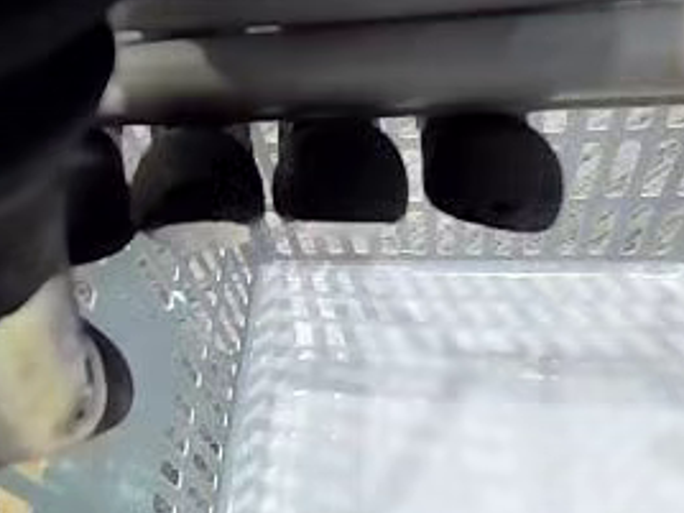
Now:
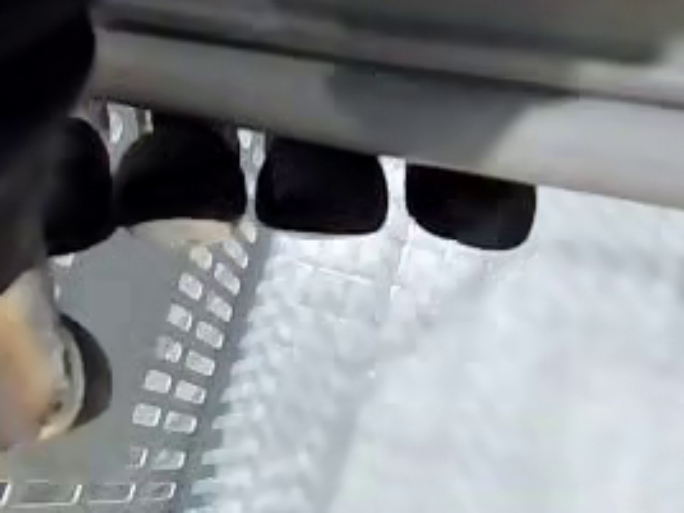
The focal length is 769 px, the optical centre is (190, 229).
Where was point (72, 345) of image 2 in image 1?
on the gripper
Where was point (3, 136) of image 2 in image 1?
on the gripper
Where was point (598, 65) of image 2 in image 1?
moved
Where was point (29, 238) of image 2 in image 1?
on the gripper
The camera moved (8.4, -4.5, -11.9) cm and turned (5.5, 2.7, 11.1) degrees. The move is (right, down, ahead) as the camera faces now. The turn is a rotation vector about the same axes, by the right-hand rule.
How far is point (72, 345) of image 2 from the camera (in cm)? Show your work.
In image 1: it moves with the camera, so can't triangulate
Depth by eye ≈ 9.9 cm
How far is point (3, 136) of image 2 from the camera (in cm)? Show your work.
In image 1: it moves with the camera, so can't triangulate
Depth by eye ≈ 6.1 cm
